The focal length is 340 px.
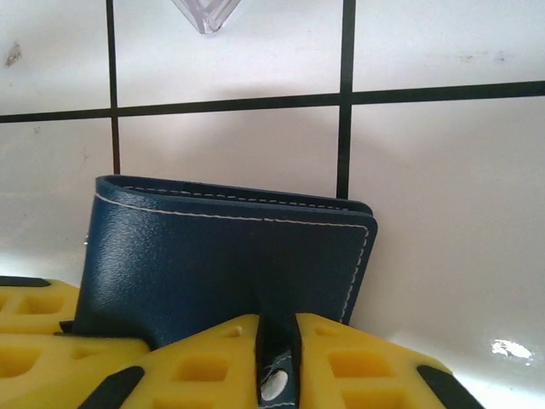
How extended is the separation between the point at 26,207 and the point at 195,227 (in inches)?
5.87

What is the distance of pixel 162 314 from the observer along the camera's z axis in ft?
0.27

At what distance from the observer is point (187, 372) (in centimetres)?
7.1

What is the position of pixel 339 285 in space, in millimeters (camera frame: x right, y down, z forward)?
(19, 22, 96)

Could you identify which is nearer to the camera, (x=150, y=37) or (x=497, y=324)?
(x=497, y=324)

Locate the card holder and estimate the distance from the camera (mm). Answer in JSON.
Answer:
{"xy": [213, 256], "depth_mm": 81}

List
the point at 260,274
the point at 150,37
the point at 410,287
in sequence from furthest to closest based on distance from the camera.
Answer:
the point at 150,37, the point at 410,287, the point at 260,274

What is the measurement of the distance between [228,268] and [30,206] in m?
0.15

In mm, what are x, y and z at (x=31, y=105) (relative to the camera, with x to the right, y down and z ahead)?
(-119, -51, 165)

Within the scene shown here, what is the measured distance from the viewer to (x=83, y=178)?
157 millimetres

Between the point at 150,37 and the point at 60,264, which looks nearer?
the point at 150,37

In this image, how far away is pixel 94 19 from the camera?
0.14 m

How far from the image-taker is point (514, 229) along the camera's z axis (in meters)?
0.10

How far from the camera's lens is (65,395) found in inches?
2.62

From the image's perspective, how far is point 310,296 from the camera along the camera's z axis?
0.09 meters

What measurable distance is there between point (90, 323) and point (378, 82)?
0.10 metres

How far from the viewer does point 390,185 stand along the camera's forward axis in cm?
10.7

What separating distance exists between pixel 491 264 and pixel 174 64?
13.0 cm

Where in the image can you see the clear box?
[207, 13]
